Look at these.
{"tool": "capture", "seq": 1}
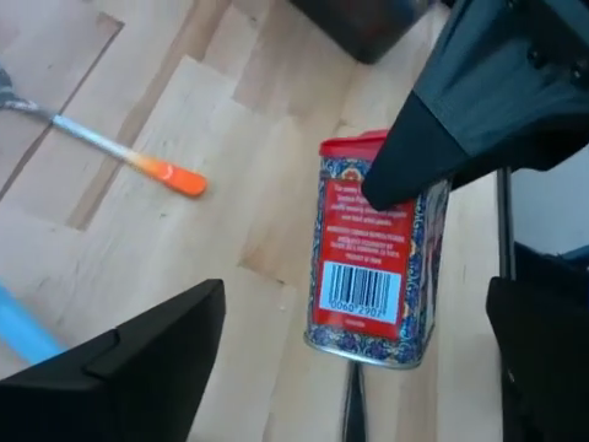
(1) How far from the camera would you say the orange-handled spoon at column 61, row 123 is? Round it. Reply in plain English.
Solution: About 25 centimeters from the camera.
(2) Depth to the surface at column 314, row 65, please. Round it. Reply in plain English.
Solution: About 36 centimeters.
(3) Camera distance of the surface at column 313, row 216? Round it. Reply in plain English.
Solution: Estimated at 29 centimeters.
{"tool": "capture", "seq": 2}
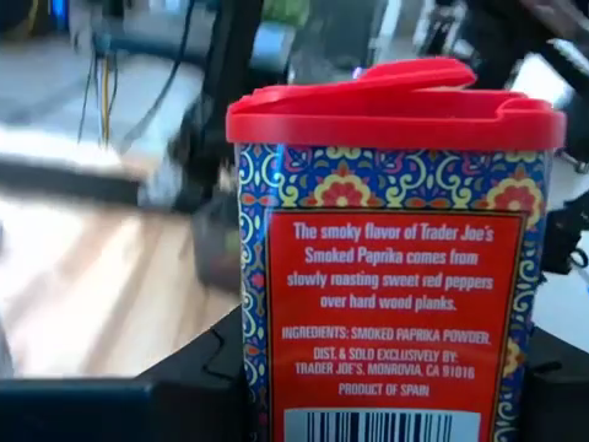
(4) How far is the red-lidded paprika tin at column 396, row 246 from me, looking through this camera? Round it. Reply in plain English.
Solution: Depth: 5 centimeters.
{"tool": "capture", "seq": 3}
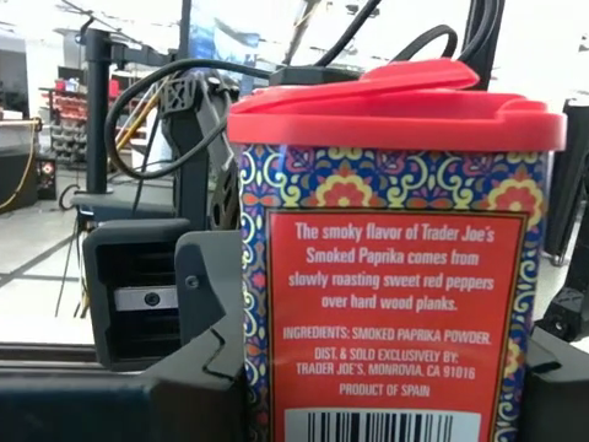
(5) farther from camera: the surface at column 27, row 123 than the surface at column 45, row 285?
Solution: yes
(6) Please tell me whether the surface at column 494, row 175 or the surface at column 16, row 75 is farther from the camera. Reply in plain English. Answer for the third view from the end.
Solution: The surface at column 494, row 175.
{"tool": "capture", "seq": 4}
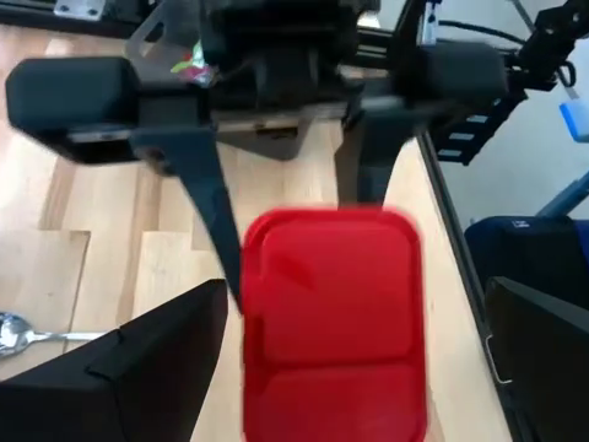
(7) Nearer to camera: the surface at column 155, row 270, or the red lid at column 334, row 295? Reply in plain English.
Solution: I'd say the red lid at column 334, row 295.
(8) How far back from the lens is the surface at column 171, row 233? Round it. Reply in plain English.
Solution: 38 centimeters, roughly.
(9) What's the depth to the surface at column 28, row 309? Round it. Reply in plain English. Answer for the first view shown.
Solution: Roughly 21 centimeters from the viewpoint.
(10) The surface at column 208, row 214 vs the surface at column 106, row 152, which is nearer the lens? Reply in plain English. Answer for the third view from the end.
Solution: The surface at column 208, row 214 is closest.
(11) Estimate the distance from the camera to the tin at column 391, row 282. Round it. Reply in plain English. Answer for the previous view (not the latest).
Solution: Around 5 centimeters.
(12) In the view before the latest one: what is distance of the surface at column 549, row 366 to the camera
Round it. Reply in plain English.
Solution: About 6 centimeters from the camera.
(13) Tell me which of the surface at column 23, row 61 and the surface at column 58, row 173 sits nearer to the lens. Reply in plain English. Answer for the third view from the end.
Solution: The surface at column 58, row 173 is closer.
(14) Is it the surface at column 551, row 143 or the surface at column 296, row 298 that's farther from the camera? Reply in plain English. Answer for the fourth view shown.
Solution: Probably the surface at column 551, row 143.
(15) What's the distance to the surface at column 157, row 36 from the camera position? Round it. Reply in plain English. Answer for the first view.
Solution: The surface at column 157, row 36 sits about 30 centimeters away.
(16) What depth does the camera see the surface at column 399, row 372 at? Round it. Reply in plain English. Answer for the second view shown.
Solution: About 5 centimeters.
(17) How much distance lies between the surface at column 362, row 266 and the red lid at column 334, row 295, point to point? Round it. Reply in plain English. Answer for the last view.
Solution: Around 1 centimeter.
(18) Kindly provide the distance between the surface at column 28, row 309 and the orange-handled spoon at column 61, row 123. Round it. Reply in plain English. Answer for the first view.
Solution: I'd say 11 centimeters.
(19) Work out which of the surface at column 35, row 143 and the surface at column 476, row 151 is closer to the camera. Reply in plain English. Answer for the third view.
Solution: the surface at column 476, row 151
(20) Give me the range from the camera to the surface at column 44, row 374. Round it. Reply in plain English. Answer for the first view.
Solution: Estimated at 6 centimeters.
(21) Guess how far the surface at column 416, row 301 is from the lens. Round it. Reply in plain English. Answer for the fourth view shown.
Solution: About 10 centimeters from the camera.
